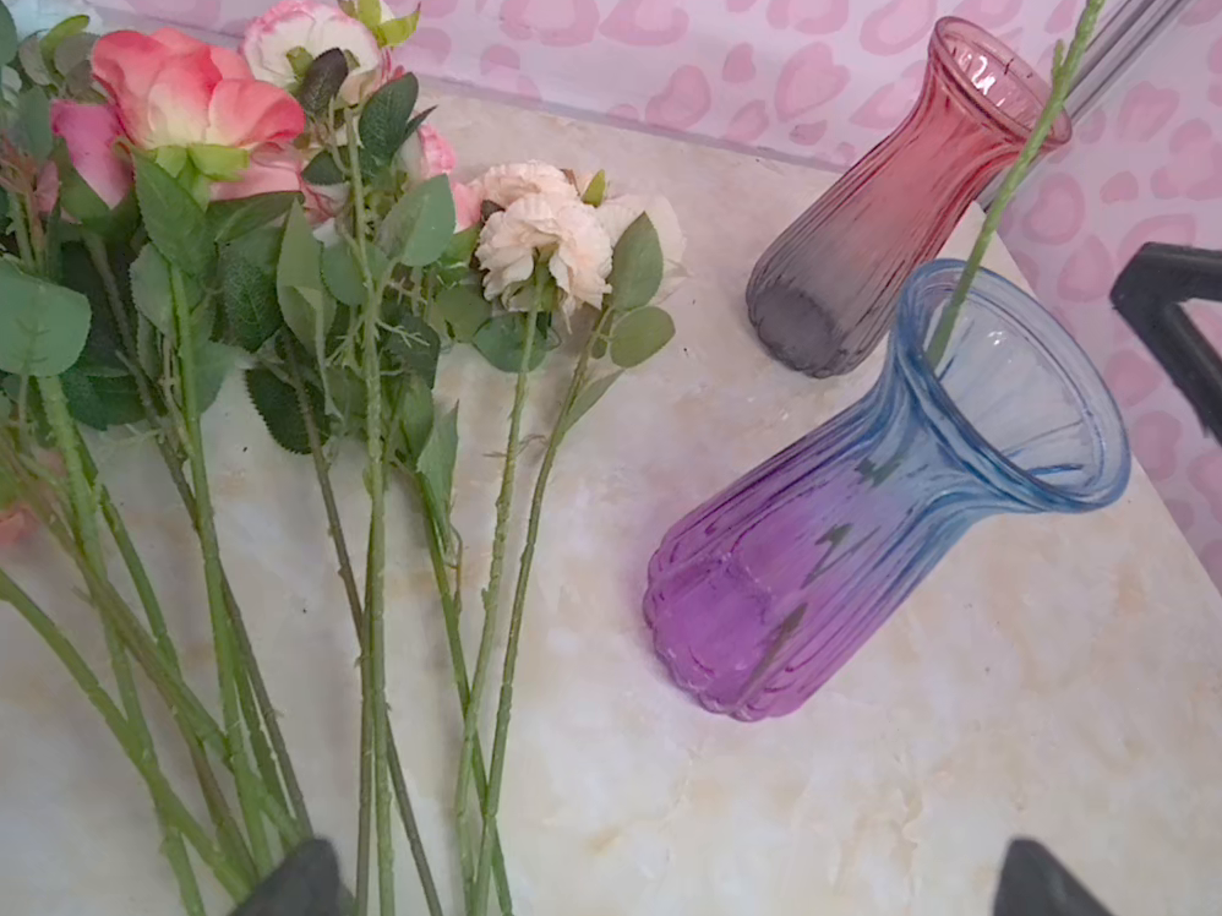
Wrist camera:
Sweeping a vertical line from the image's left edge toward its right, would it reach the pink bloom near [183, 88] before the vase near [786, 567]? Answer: Yes
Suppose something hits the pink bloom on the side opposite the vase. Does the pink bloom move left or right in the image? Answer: Right
